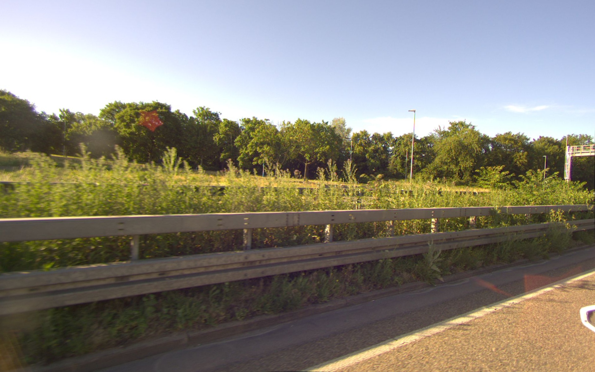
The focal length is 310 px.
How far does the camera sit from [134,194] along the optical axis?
12.8 ft

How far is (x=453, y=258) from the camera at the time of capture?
559cm

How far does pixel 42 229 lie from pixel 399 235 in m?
4.49

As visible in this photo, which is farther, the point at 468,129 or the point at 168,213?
the point at 468,129

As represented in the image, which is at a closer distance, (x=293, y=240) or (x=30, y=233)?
(x=30, y=233)

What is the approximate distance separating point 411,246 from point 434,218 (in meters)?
1.28

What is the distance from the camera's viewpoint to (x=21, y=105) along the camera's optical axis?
54558mm

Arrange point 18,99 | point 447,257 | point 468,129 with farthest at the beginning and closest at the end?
point 468,129, point 18,99, point 447,257

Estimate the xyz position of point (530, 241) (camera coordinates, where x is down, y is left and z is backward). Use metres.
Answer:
(1.18, -5.37, -7.10)

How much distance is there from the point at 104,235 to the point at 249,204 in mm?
1770

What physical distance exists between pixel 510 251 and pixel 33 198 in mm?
8421

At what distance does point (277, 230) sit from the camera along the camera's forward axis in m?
4.18

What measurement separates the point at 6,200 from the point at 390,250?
4896 mm

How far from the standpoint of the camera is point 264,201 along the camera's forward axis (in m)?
4.95

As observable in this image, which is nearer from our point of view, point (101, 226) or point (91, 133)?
point (101, 226)

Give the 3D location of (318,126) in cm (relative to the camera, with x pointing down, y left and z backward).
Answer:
(-1386, -437, -7086)

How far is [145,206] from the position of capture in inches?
152

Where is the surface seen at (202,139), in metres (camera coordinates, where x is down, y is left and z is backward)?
(-9.88, 20.40, -64.13)

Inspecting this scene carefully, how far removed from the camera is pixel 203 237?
4426 mm

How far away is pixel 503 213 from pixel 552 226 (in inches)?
64.4

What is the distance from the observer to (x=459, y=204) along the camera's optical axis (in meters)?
7.12

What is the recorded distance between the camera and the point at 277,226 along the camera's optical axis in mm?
4384

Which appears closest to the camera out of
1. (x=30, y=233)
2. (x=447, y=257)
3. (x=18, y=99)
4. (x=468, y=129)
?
(x=30, y=233)
